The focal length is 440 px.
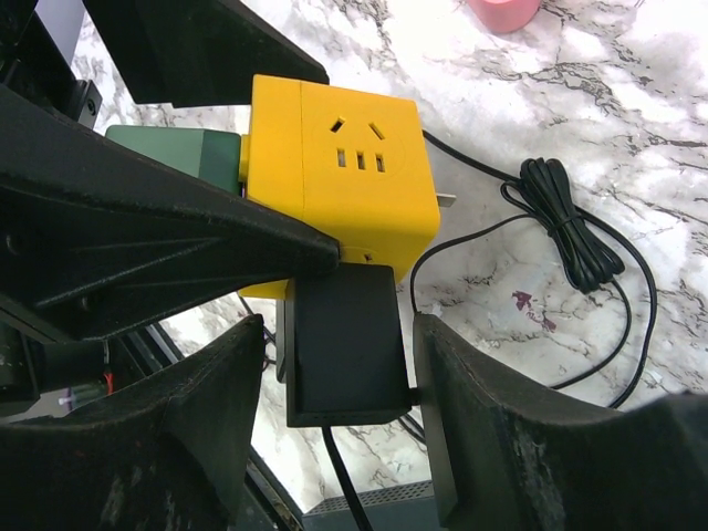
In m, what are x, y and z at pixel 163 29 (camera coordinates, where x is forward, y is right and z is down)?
(0.146, -0.066, -0.082)

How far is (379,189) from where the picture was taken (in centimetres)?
13.0

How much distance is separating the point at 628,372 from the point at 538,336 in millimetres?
40

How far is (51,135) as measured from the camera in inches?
3.19

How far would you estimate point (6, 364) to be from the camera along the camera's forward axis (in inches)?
12.93

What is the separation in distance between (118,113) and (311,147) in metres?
0.368

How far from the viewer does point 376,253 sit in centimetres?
14.0

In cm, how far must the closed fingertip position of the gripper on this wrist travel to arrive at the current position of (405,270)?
2.9

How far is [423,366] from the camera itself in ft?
0.433

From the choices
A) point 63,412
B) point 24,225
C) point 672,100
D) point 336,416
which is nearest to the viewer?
point 24,225

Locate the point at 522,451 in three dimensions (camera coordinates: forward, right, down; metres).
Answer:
(0.054, 0.021, 0.023)

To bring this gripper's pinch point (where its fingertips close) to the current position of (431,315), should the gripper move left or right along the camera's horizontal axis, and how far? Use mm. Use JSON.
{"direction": "right", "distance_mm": 30}

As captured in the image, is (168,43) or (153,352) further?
(153,352)

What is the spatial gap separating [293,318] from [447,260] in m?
0.124

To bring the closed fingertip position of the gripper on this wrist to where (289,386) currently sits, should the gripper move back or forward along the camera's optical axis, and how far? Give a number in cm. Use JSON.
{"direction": "back", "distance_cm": 1.8}

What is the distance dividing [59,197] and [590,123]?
0.671 ft

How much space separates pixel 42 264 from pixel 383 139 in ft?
0.334

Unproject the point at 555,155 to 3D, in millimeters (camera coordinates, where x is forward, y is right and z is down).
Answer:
(203, 93, -53)

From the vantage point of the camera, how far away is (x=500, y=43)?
215 millimetres

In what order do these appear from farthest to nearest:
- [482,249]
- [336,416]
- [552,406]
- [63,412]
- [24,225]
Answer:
[63,412] > [482,249] > [336,416] > [24,225] > [552,406]

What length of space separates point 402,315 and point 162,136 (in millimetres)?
156

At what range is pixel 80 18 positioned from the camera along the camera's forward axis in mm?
466

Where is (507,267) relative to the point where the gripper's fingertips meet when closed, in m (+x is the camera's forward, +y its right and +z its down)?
(0.067, 0.081, -0.020)

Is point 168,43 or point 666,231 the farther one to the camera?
point 666,231

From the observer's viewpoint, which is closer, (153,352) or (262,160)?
(262,160)

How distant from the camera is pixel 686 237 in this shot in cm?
17.6

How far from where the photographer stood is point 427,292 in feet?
0.788
